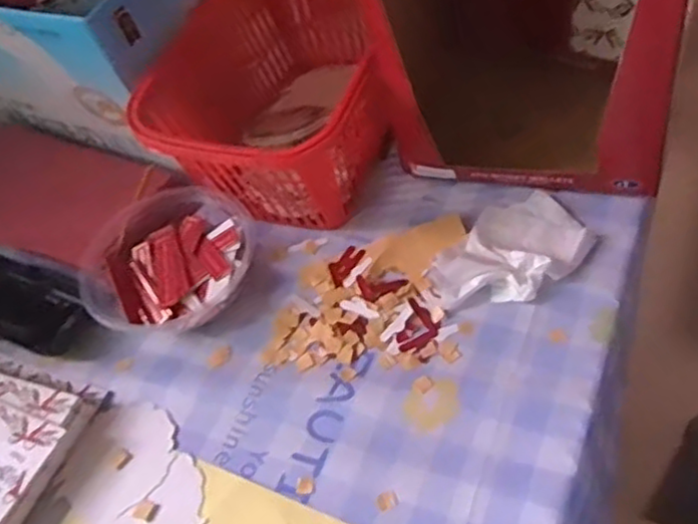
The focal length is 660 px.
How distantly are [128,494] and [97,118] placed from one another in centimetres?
28.1

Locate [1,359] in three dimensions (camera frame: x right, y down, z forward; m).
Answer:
(-0.230, 0.066, 0.518)

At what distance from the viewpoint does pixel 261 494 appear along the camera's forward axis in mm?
425

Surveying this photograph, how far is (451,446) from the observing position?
411 mm

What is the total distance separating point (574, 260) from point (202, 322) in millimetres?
265

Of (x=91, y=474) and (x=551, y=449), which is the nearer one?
(x=551, y=449)

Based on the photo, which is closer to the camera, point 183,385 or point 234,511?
point 234,511

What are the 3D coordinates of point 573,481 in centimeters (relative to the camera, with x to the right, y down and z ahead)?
(13.5, 13.2, 38.3)

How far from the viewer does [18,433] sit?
461 millimetres

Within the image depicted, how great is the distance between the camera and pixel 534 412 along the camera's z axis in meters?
0.41

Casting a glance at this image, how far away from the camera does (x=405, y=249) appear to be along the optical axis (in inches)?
19.58

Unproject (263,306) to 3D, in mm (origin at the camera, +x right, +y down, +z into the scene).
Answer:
(-57, 32, 500)

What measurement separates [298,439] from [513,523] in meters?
0.14

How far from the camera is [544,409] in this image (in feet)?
1.34

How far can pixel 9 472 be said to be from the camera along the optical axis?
1.467ft

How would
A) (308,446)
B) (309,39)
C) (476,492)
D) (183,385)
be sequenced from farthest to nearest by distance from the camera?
(309,39) > (183,385) > (308,446) > (476,492)

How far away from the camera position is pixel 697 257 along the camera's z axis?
3.444ft

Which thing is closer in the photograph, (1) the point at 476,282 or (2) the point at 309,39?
(1) the point at 476,282

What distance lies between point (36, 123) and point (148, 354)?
0.793 feet

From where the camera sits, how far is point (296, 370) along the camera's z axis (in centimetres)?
46.5

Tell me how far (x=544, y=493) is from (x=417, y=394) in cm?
9.9

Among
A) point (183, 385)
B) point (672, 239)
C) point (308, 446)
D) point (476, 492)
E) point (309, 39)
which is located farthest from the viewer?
point (672, 239)

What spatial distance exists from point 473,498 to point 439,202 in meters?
0.22
